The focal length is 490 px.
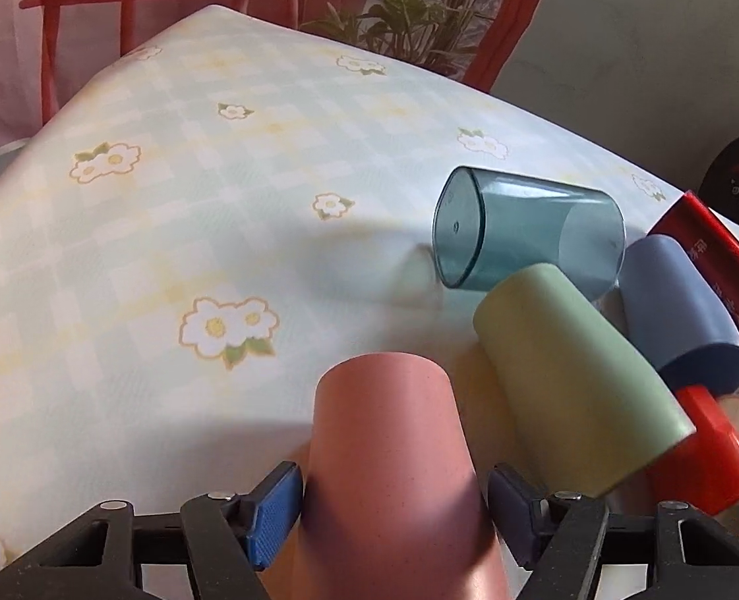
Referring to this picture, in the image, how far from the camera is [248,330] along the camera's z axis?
0.689 feet

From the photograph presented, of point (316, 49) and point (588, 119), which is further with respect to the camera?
point (588, 119)

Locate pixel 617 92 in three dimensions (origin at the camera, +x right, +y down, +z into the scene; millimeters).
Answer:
(684, -610, 1180)

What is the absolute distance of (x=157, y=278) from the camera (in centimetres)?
21.4

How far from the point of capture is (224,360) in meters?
0.20

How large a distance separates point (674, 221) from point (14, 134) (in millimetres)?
865

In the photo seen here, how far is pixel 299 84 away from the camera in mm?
346

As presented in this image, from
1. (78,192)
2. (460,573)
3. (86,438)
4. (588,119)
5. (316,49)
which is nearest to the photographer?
(460,573)

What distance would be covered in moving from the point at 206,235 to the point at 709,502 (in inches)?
10.65

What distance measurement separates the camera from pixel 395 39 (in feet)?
2.68

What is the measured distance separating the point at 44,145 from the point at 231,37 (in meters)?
0.20

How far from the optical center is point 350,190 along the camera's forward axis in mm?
283

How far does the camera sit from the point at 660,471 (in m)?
0.20

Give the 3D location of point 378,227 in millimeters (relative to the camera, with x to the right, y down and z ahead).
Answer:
(5, -40, 269)

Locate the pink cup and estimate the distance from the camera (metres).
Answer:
(396, 472), 0.119 metres

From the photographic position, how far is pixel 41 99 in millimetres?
591

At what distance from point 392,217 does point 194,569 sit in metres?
0.23

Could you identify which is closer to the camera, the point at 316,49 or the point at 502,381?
the point at 502,381
